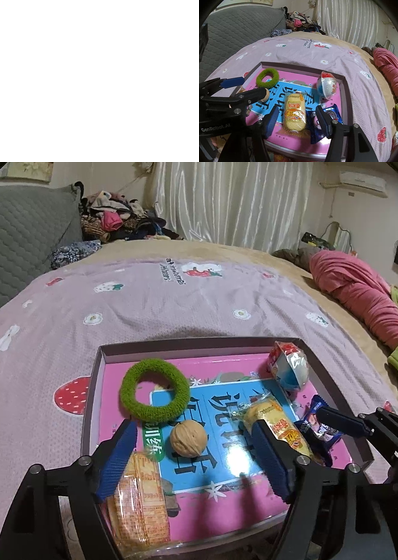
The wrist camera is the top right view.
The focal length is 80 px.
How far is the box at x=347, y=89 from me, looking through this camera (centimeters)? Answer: 17.9cm
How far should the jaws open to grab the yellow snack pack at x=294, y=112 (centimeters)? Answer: 4.0cm
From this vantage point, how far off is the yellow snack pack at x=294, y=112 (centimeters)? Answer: 13.3cm
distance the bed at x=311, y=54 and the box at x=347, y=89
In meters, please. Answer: 0.238m
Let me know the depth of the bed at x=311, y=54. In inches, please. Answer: 13.3in
